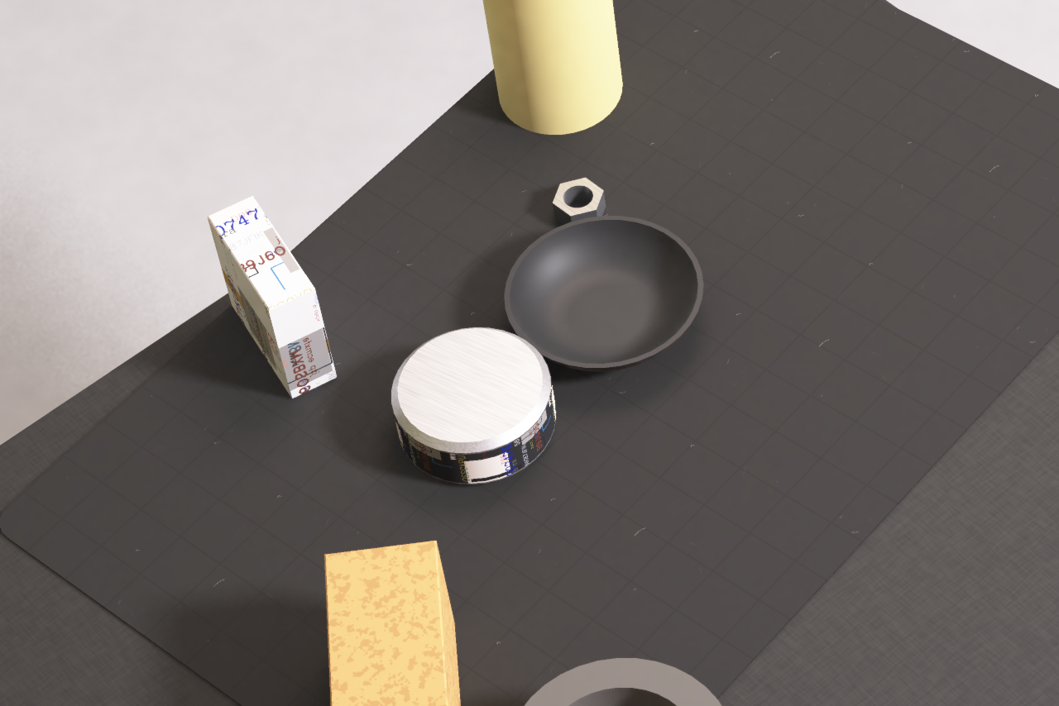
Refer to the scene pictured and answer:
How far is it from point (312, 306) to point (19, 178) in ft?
4.036

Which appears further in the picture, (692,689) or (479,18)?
(479,18)

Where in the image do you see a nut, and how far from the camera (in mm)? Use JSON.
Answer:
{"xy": [576, 195], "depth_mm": 1783}

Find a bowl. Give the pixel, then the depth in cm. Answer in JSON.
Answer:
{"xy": [604, 293], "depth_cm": 173.7}

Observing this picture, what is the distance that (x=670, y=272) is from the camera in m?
1.732

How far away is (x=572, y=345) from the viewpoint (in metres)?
1.716

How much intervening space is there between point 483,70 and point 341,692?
1.429 m

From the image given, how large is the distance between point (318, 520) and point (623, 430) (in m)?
0.168

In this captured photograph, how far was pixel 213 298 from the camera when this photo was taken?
2.732m

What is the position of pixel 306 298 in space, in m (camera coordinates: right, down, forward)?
(-0.118, -0.029, 1.669)

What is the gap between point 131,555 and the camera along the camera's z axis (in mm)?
1663

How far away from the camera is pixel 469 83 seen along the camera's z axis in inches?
112.74

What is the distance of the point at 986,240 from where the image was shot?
1.737 metres

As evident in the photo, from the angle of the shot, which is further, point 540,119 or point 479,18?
point 479,18

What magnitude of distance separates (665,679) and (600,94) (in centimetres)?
42.1

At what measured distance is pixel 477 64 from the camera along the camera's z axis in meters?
2.877

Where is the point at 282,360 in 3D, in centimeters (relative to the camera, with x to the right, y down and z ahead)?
(-13.2, 0.4, 169.3)

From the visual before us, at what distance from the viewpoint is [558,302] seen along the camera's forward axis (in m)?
1.736

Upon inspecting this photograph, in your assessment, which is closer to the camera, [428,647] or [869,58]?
[428,647]
